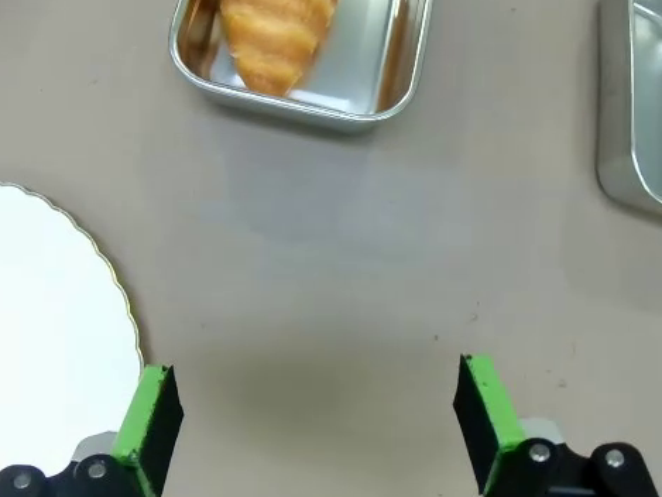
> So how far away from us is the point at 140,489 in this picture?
9.3 cm
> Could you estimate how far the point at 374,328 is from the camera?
29.5 cm
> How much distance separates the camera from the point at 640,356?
31.5 cm
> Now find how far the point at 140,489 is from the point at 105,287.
19.5 cm
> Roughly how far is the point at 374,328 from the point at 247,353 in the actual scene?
7.5 cm
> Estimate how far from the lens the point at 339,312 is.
29.3 cm
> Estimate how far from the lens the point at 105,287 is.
26.6 cm
